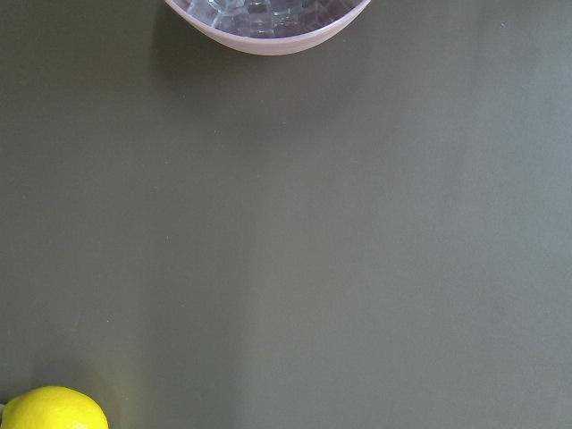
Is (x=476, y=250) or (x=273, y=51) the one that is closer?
(x=273, y=51)

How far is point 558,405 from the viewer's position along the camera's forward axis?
37.0 centimetres

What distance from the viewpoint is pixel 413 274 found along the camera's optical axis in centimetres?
37.6

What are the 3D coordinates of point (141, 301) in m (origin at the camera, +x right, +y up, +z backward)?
(-0.133, -0.081, -0.379)

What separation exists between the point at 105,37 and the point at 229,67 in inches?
4.75

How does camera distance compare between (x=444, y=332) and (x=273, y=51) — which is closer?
(x=273, y=51)

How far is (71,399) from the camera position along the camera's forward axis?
0.343m

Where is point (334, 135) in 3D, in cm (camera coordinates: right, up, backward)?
(4.4, 7.2, -38.1)

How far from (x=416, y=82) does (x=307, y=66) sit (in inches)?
4.00

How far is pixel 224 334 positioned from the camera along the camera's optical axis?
0.377 metres

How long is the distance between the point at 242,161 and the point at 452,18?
9.28 inches

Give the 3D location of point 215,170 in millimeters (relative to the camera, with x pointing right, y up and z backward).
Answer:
(-66, 40, -381)

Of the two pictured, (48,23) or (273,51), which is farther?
(48,23)

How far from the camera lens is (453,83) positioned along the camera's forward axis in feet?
1.249

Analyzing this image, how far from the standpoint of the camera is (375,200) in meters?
0.378

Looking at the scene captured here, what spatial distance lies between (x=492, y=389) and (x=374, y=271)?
0.490 ft

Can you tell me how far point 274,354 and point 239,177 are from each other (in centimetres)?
16.5

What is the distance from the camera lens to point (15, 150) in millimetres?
385

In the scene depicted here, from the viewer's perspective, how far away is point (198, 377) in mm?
376

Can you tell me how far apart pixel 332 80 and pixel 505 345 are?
287mm

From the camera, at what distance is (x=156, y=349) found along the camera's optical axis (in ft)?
1.238
